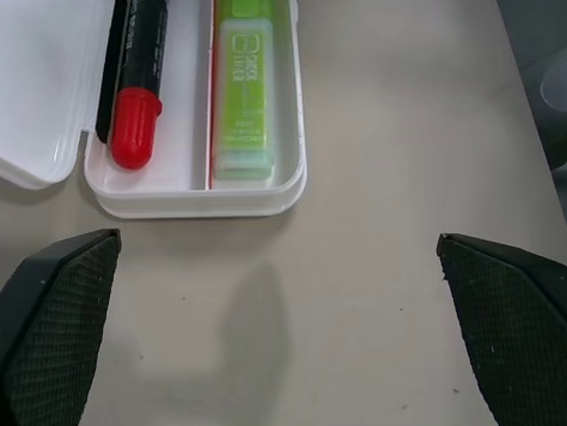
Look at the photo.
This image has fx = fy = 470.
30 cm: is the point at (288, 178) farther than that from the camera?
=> Nope.
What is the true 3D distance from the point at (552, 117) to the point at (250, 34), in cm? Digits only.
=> 31.0
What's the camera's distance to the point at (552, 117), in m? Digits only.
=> 0.412
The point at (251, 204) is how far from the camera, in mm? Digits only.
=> 182
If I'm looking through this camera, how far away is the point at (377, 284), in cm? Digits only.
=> 17.5
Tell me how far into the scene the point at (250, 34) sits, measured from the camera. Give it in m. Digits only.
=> 0.217
